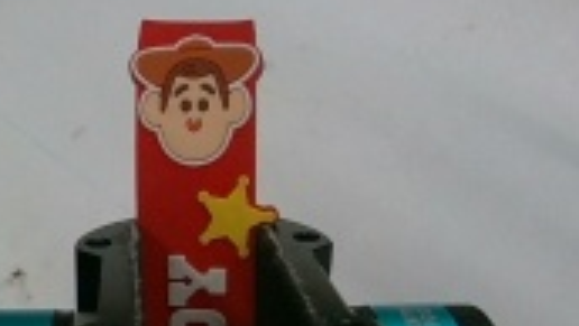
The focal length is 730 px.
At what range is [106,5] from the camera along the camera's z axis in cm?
28.7

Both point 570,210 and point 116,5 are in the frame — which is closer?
point 570,210

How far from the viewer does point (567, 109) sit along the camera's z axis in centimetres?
23.2

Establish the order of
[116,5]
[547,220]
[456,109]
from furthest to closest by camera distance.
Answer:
[116,5] → [456,109] → [547,220]

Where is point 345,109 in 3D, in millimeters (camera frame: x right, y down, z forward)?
(16, -16, 242)

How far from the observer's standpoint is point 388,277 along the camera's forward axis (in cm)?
20.8

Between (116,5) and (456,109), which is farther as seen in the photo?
(116,5)

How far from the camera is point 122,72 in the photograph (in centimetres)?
26.5

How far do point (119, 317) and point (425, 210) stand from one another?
0.505ft

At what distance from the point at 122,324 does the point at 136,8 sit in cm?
22.8

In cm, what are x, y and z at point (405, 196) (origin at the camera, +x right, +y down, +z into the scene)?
(3.2, 1.0, 22.1)

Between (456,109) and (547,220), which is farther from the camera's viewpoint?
(456,109)

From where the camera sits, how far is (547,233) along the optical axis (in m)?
0.210

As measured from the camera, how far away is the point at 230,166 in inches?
3.77

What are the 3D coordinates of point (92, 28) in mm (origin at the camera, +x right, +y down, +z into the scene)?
(-76, -52, 281)

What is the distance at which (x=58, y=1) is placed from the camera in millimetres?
293

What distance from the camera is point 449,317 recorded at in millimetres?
86

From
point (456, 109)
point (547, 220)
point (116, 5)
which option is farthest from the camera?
point (116, 5)

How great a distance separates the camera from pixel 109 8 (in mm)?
286

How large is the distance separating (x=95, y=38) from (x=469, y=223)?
0.151 meters

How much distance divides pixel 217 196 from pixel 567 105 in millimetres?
162

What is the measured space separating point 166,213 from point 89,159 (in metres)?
0.159
